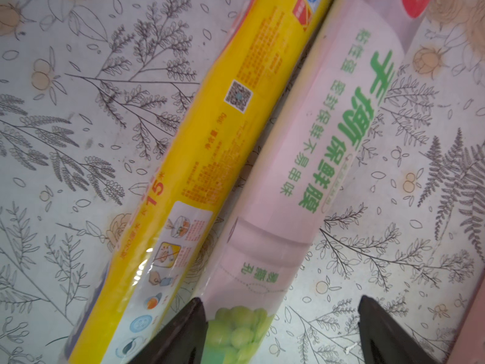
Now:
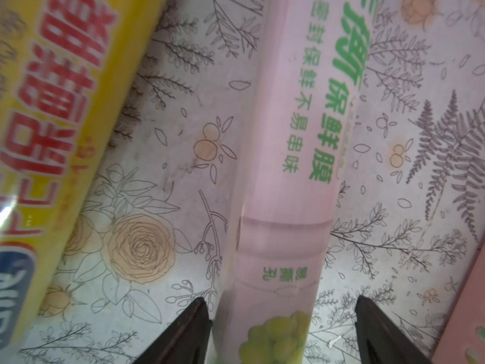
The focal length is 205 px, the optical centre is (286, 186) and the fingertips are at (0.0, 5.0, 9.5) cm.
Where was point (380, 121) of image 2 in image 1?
[394, 153]
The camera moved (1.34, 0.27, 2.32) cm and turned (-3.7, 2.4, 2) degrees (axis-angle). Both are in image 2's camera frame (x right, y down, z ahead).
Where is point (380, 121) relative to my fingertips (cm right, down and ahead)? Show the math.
In image 1: (394, 153)
Lens distortion: small, but non-square pixels can throw off triangulation
Depth by eye ≈ 12.7 cm
Right of the camera ≈ 5.8 cm
Down from the camera ≈ -3.8 cm
From the fingertips = (right, down, depth) − fingertips = (5.8, -3.8, 12.7) − (0.0, 5.0, 9.5) = (5.8, -8.8, 3.2) cm
Would the fingertips close on that exact spot? no
